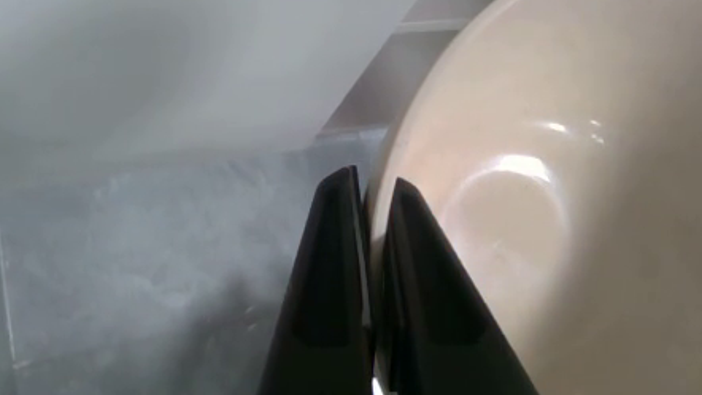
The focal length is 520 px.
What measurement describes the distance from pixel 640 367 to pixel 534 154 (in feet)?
0.254

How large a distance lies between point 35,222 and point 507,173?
0.715 metres

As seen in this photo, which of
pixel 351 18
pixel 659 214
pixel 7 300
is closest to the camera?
pixel 659 214

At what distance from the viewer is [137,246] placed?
29.20 inches

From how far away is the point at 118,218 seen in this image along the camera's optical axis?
73.5 cm

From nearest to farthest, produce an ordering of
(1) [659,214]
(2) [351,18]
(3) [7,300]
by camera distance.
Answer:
(1) [659,214], (2) [351,18], (3) [7,300]

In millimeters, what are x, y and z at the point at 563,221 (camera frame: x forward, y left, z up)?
(182, -73, -8)

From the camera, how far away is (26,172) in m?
0.559

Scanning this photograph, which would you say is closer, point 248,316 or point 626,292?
point 626,292

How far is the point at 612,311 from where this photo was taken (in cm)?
18.0

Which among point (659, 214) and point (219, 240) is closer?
point (659, 214)

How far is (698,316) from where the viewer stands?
6.67 inches

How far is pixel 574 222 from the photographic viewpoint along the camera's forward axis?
18.3 centimetres

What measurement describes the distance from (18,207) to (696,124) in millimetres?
769

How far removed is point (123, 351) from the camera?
72.0 centimetres

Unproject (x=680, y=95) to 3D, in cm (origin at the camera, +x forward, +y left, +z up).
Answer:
(16.5, -10.2, 3.1)

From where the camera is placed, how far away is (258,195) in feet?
2.695

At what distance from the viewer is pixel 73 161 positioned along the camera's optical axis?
564 mm

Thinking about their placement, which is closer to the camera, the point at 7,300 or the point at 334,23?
the point at 334,23

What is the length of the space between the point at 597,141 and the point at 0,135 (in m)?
0.470

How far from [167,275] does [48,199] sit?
19.5cm

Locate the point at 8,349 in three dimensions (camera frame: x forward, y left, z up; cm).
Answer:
(66.8, 46.2, -20.6)

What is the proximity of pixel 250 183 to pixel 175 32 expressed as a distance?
483mm
